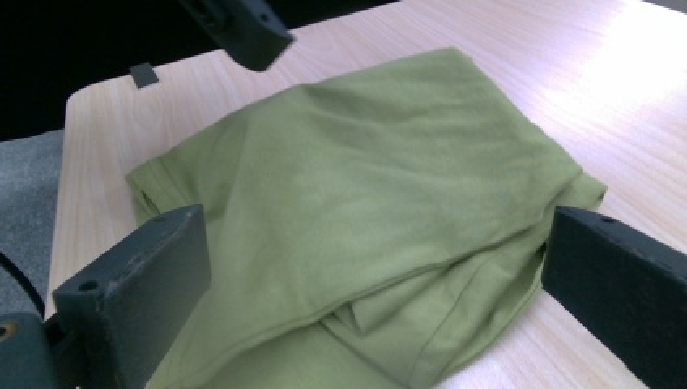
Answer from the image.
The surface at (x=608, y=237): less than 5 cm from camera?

No.

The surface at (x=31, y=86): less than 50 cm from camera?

No.

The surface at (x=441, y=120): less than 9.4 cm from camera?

No.

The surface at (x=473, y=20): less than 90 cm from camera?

Yes.

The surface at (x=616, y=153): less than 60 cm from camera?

Yes.

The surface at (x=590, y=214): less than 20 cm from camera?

Yes.

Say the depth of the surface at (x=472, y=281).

16.6 cm.

